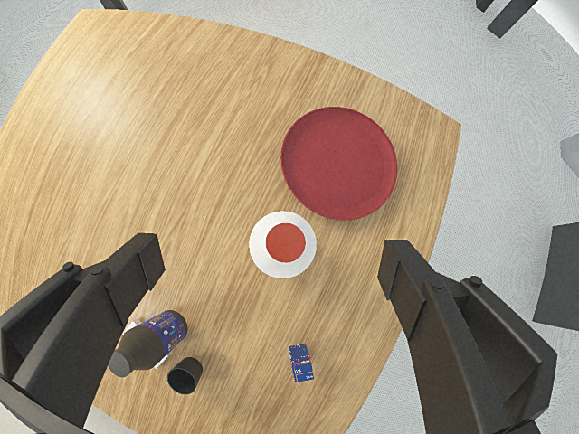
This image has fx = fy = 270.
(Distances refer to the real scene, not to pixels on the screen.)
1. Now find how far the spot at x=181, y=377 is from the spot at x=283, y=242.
about 32.6 centimeters
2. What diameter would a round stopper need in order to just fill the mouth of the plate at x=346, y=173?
about 18.7 centimeters
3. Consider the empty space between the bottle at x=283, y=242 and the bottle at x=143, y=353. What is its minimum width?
about 15.7 centimeters
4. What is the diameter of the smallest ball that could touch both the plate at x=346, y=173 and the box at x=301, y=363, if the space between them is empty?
about 19.6 centimeters
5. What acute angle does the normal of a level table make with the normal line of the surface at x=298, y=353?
about 90 deg
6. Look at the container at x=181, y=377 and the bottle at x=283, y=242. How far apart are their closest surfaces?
about 19.3 centimeters
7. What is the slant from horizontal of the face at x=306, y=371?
about 0 deg
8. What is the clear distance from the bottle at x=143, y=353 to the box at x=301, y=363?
about 16.0 centimeters
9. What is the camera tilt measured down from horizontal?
about 82 deg
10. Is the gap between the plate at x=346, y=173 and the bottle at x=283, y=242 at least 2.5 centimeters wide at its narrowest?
yes
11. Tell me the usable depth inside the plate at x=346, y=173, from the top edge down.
about 1.2 centimeters
